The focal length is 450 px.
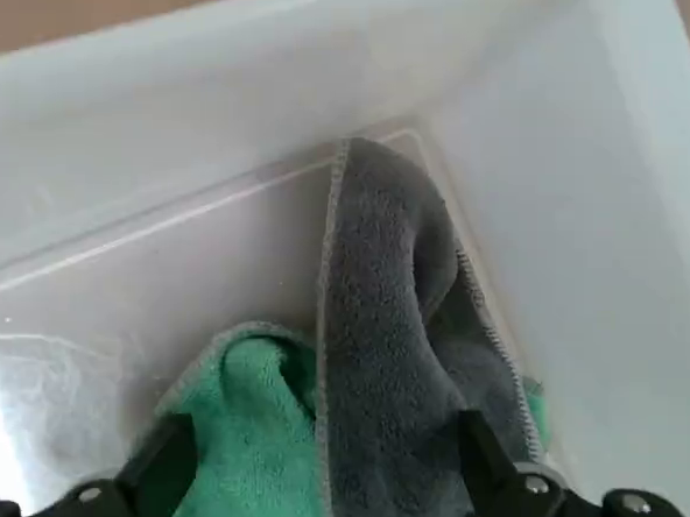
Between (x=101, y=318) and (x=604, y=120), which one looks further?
(x=101, y=318)

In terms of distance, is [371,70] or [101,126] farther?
[371,70]

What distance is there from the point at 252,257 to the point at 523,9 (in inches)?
4.64

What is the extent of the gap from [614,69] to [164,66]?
4.15 inches

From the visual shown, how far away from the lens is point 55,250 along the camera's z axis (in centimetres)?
15.1

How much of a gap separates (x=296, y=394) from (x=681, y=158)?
0.420ft

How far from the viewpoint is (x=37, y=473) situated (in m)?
0.15

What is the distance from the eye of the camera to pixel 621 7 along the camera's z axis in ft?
0.34

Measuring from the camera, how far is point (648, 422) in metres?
0.15

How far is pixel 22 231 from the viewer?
0.13 m

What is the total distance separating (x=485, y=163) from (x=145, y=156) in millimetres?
126

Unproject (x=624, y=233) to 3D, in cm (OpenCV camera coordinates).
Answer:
(8.3, -0.7, 13.1)

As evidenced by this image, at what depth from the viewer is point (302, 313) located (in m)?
0.17

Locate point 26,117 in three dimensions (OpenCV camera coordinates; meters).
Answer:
(-0.055, -0.024, 0.078)

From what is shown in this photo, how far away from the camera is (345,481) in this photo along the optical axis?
0.14 metres

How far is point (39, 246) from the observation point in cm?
14.9

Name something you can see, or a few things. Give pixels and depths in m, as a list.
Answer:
- translucent box [192,92]: 0.095 m
- grey-and-green cloth [384,326]: 0.140 m

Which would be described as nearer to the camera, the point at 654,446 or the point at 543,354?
the point at 654,446
